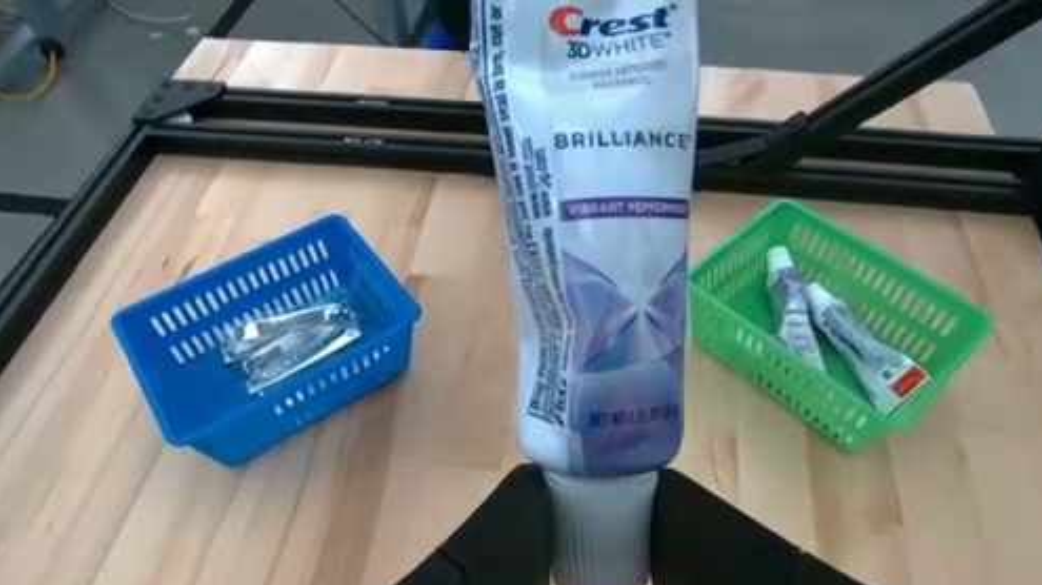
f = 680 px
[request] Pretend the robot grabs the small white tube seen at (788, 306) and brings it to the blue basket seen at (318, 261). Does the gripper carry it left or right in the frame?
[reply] left
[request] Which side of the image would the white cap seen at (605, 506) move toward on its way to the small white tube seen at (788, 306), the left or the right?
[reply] right
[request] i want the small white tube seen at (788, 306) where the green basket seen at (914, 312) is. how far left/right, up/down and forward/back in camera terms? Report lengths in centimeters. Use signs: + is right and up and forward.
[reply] [7.3, -0.6, -1.9]
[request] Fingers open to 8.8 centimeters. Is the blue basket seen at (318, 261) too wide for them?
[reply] Yep
